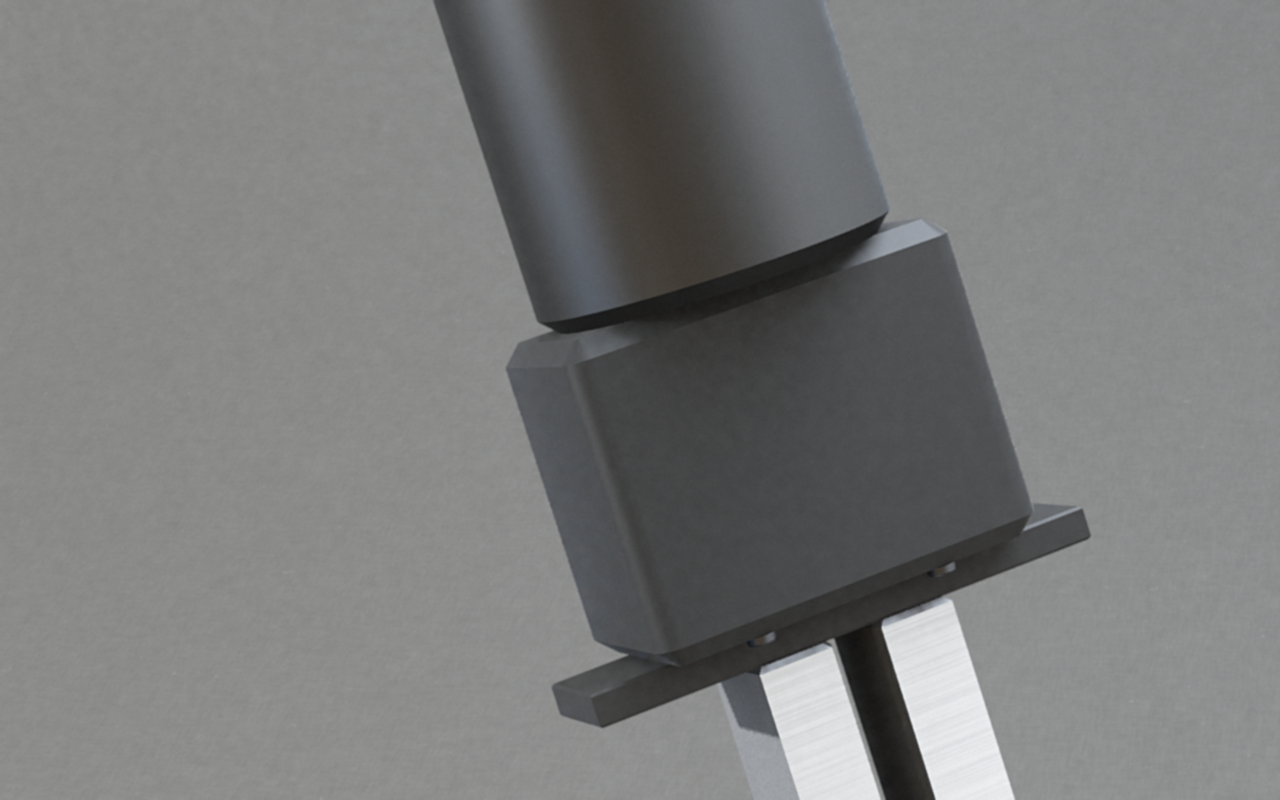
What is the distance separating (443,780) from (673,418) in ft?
6.916

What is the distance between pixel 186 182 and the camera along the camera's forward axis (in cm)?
396.6

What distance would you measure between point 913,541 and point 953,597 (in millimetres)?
2285

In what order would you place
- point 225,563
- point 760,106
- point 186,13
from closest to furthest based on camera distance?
1. point 760,106
2. point 225,563
3. point 186,13

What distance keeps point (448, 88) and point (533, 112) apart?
367.6 centimetres

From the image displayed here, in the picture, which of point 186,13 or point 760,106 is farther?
point 186,13

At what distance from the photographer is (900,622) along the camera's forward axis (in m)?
0.568

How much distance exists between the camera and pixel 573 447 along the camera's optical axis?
554mm

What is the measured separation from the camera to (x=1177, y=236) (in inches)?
138.80

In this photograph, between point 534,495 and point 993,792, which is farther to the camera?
point 534,495

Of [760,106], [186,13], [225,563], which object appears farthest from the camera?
[186,13]

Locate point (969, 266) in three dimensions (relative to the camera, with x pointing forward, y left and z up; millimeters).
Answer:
(3502, -341, 138)

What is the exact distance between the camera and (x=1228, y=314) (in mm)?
3325

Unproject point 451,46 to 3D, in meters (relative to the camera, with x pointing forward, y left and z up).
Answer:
(0.559, 0.031, 0.058)

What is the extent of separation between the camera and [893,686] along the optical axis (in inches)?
22.43

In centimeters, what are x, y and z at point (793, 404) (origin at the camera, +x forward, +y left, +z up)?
(55.4, -2.5, -0.1)

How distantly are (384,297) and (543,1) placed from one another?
9.995 ft

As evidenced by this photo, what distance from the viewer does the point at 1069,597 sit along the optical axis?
2.812 meters

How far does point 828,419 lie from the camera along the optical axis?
556 millimetres

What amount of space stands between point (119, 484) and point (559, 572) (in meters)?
0.497

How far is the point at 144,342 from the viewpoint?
3.519 metres

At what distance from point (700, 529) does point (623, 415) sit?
0.023 m

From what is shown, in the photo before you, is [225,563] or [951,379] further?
[225,563]
